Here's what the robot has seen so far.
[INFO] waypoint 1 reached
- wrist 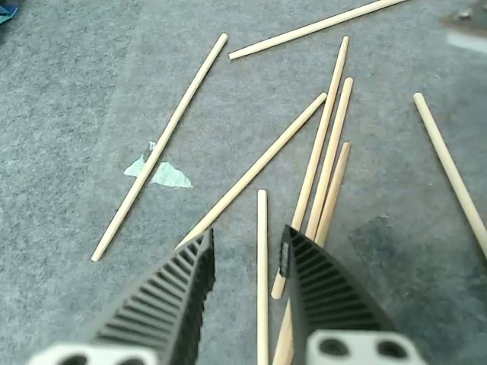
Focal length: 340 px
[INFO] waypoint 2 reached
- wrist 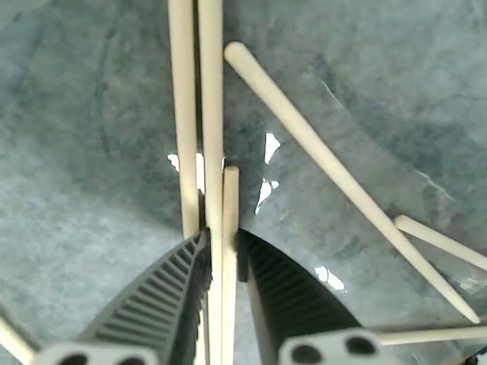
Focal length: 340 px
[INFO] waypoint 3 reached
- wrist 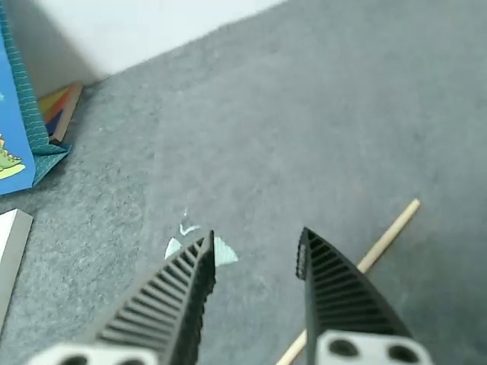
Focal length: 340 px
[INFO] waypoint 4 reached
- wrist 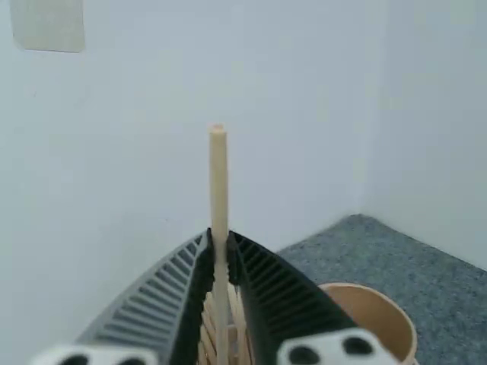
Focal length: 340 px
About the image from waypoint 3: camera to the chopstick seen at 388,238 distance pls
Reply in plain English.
By my estimate, the chopstick seen at 388,238 is 224 mm from the camera.
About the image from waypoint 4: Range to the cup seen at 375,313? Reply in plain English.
Looking through the camera, the cup seen at 375,313 is about 232 mm away.
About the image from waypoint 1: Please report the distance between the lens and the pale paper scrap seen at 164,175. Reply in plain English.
In camera coordinates, the pale paper scrap seen at 164,175 has a depth of 234 mm.
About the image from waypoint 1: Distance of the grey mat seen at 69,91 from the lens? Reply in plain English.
Seen from the camera, the grey mat seen at 69,91 lies at a depth of 281 mm.
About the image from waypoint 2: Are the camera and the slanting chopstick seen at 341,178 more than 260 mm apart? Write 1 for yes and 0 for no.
0
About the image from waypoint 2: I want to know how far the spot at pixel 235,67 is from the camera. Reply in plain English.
By my estimate, the spot at pixel 235,67 is 93 mm from the camera.
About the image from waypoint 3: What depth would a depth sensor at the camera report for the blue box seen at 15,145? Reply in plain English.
Looking through the camera, the blue box seen at 15,145 is about 387 mm away.
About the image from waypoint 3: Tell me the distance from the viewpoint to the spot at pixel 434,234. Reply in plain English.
The camera is separated from the spot at pixel 434,234 by 215 mm.
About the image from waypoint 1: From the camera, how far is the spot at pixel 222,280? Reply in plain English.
The spot at pixel 222,280 lies at roughly 199 mm from the camera.
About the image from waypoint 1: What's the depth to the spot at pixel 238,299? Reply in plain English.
The depth at the spot at pixel 238,299 is 194 mm.
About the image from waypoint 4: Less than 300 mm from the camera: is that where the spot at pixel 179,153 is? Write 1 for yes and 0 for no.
0
